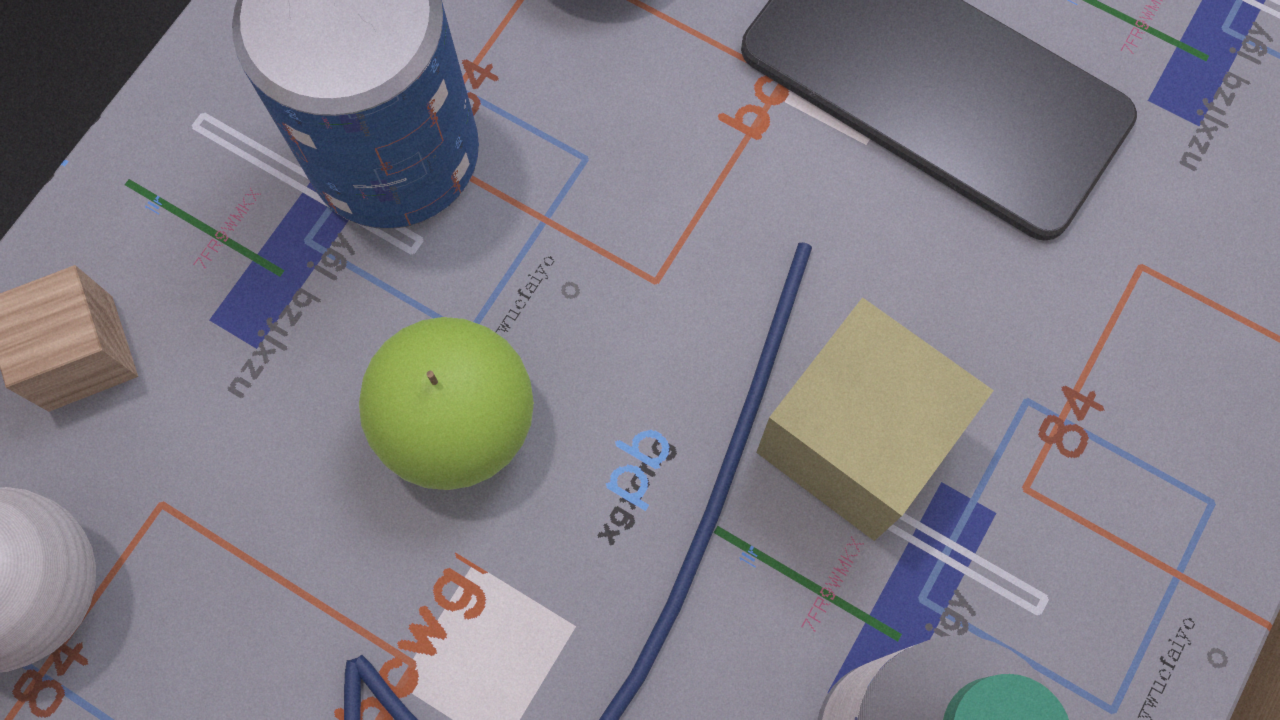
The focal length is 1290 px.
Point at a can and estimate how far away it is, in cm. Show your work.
Location: (364, 101)
Edges: (277, 125), (461, 75)
Apparent size = √((461 - 277)² + (125 - 75)²) = 191 px
Physical size ≈ 6.9 cm
Depth = focal length · physical size / apparent size = 1290 · 6.9 / 191 = 46.6 cm
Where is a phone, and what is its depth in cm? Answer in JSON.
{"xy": [951, 99], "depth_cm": 55.2}
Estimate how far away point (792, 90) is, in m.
0.56
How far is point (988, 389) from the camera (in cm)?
46.3
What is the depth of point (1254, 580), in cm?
50.1
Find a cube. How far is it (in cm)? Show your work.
Location: (871, 419)
Edges: (806, 369), (936, 467)
Apparent size = √((936 - 806)² + (467 - 369)²) = 163 px
Physical size ≈ 5.7 cm
Depth = focal length · physical size / apparent size = 1290 · 5.7 / 163 = 45.1 cm
